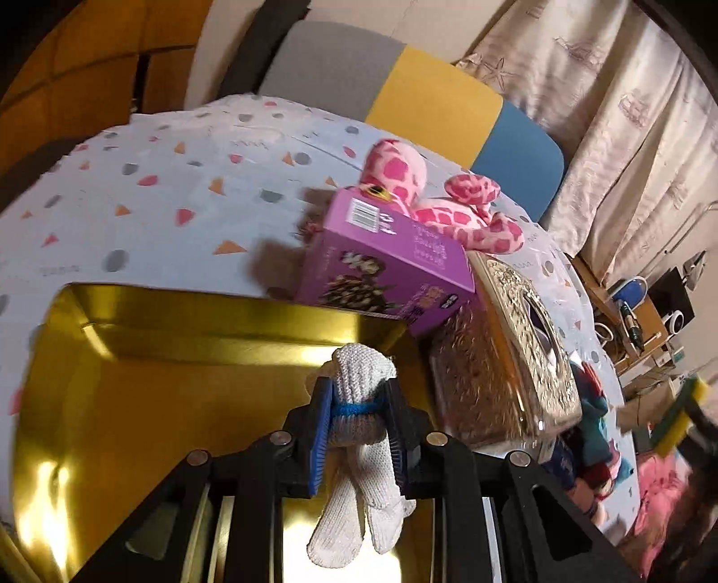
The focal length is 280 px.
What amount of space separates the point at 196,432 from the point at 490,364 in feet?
0.694

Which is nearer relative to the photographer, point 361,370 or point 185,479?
point 185,479

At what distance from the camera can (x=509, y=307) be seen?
0.621ft

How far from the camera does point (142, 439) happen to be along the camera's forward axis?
13.0cm

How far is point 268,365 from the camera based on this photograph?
0.660ft

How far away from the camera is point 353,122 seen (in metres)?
0.569

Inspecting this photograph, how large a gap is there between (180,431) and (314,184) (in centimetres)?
35.6

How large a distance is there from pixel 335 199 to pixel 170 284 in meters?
0.161

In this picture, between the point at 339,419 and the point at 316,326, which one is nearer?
the point at 339,419

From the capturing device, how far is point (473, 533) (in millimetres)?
38

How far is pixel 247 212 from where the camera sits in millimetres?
285

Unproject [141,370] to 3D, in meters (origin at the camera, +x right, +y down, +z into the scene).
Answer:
(-0.159, 0.042, 0.155)

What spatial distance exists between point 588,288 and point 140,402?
1.224 metres

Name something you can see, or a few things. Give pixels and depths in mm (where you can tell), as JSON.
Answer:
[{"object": "ornate gold embossed tissue box", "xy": [507, 359], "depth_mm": 169}, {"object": "shiny gold metal tray", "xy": [148, 359], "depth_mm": 162}, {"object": "barcode", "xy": [364, 215], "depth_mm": 181}, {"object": "blue thread band", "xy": [356, 410]}, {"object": "pink spotted plush giraffe", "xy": [452, 217], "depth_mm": 295}]

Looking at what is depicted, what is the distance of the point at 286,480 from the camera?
0.061m

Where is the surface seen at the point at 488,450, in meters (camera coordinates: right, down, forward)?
(0.099, 0.103, 0.171)

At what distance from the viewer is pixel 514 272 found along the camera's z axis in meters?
0.235

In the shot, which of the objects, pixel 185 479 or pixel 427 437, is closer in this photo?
pixel 185 479
